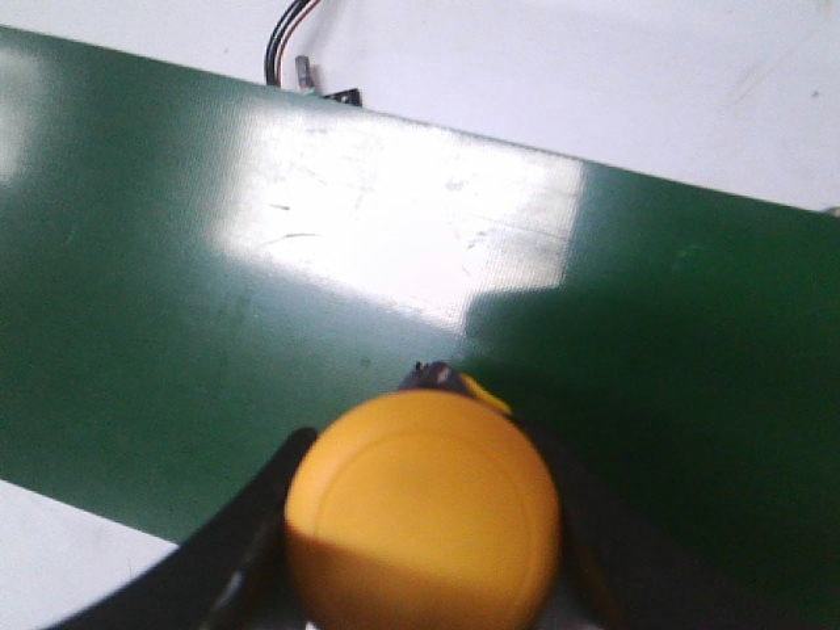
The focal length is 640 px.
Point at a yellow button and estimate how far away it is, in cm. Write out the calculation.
Pixel: (424, 505)
Edges: (286, 509), (558, 509)
Size in pixels = 558 − 286 = 272 px
Physical size ≈ 3.6 cm
Distance = focal length × physical size / size in pixels = 640 × 3.6 / 272 = 8.5 cm
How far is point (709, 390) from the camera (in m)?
0.180
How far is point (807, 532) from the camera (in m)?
0.176
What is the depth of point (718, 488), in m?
0.180
